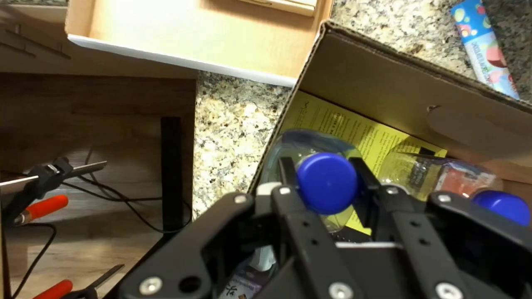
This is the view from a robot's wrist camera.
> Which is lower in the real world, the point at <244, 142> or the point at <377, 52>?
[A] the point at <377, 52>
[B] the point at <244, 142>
B
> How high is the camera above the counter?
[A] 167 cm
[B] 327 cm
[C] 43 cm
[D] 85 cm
C
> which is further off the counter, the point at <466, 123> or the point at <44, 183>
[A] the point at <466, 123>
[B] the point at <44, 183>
A
